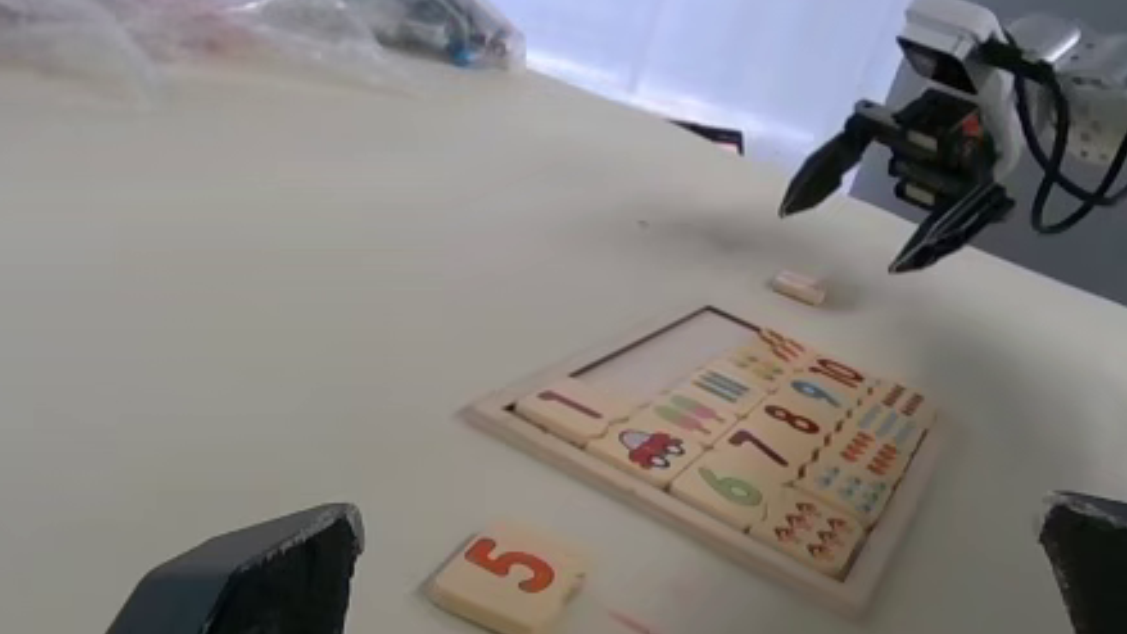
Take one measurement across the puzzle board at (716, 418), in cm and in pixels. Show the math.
Real span ≈ 12.5 cm
Edge pixels: (588, 354), (911, 516)
Span in the image = √((911 - 588)² + (516 - 354)²) = 361 px
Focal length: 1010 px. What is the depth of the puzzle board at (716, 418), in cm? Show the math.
Distance = focal length × real span / span in the image = 1010 × 12.5 / 361 = 35.0 cm
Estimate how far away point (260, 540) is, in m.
0.084
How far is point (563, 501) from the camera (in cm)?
27.4
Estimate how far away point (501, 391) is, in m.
0.319
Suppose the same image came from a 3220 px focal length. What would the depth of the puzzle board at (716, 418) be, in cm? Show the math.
Distance = focal length × real span / span in the image = 3220 × 12.5 / 361 = 111.5 cm
